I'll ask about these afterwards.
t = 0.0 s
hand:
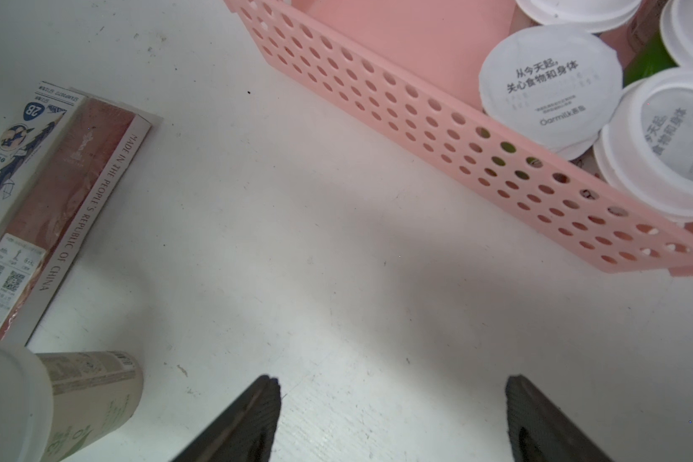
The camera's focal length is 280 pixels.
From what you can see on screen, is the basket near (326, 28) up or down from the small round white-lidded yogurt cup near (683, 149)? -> up
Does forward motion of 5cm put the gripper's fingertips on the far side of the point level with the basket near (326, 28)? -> No.
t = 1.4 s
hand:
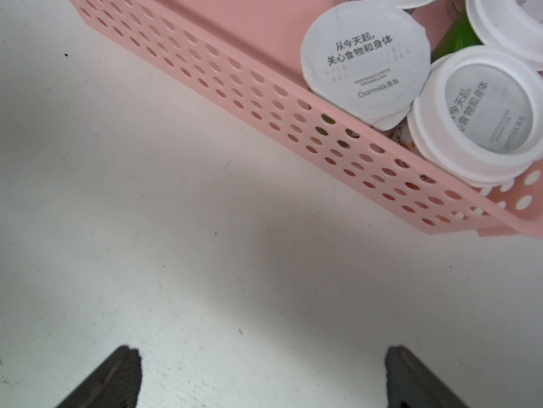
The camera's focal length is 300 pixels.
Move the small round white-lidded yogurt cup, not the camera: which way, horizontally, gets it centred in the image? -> left
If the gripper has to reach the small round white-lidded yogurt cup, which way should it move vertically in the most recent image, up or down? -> up
